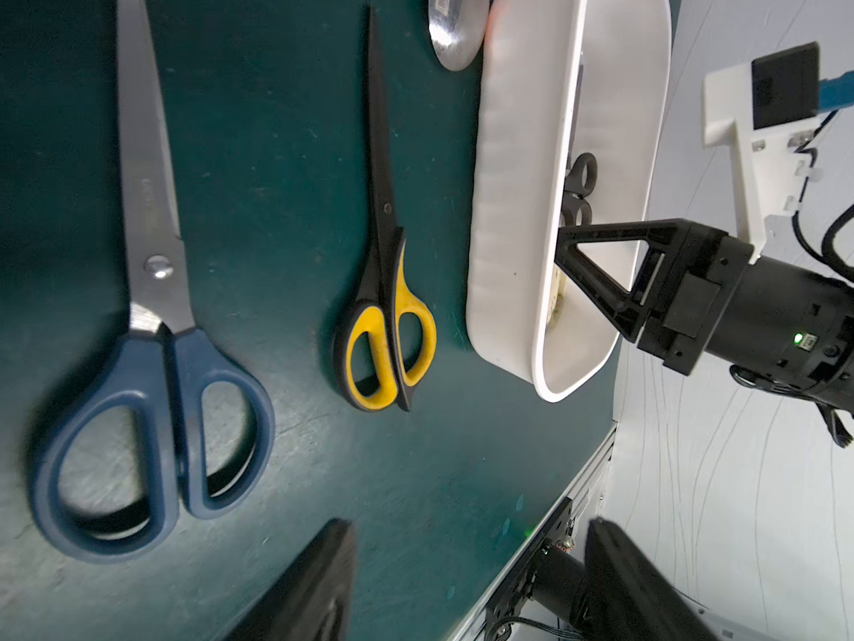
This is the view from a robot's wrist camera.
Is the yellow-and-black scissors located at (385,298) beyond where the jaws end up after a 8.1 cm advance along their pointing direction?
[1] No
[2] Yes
2
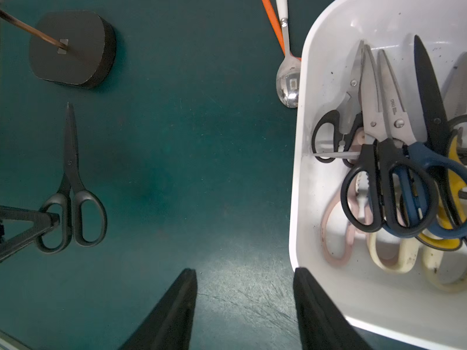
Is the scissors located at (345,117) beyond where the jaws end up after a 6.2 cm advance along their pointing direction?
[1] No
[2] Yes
2
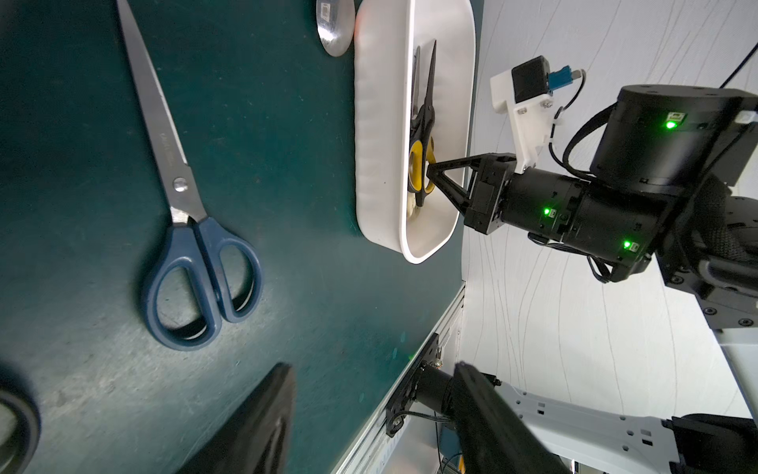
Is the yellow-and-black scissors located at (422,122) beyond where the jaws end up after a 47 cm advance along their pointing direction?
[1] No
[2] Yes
1
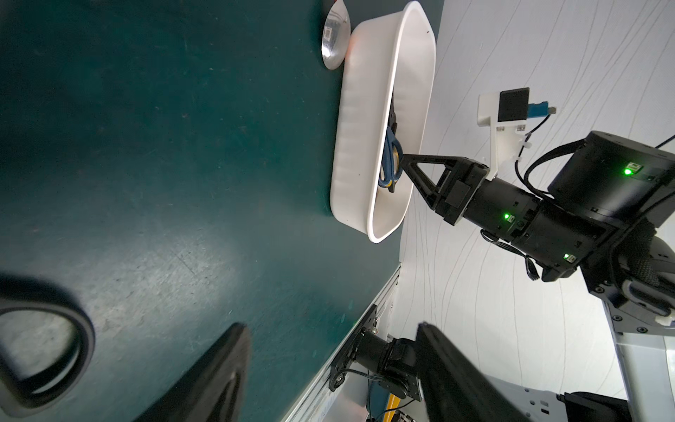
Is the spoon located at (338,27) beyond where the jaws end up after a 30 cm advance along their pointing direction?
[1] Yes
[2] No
2
